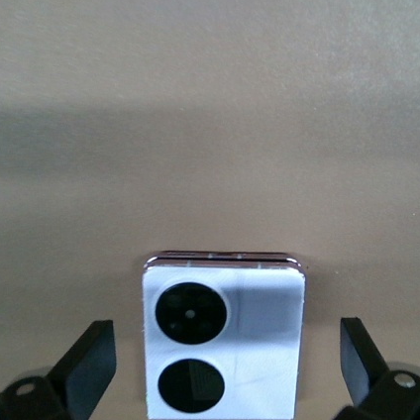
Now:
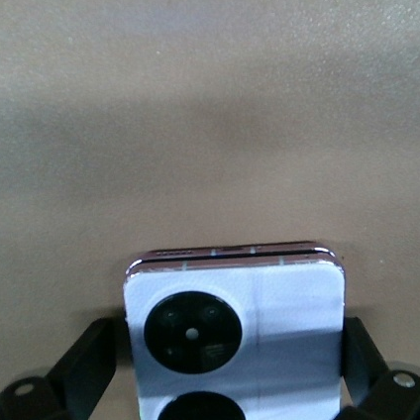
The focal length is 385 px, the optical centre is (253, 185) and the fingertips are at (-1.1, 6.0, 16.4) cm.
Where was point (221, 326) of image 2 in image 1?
[211, 310]
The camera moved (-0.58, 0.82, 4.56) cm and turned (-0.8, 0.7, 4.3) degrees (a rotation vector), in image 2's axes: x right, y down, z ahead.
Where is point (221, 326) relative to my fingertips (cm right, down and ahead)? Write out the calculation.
In image 1: (211, 310)
Lens distortion: small
Without the rotation = (211, 310) rotated by (0.8, -0.7, -4.3) degrees = (216, 307)
Disparity in y = 307 - 326 = -19 px
Pixels from centre = 307 - 185 = 122 px
Depth = (focal length * move down - pixels from centre * move ahead) / disparity = (385 * 0.82 - 122 * 4.56) / (-19) = (315.7 - 556.32) / (-19) = -240.62 / (-19) = 12.7 cm
Right of the camera = (x - centre x) * depth / focal length = (221 - 253) * 12.7 / 385 = -1.1 cm
Down from the camera = (y - centre y) * depth / focal length = (326 - 185) * 12.7 / 385 = 4.7 cm
From the fingertips = (right, down, depth) - fingertips = (-1.1, 4.7, 12.7) - (-1.1, 6.0, 16.4) = (0.0, -1.3, -3.7) cm
Would the fingertips close on that exact spot? maybe
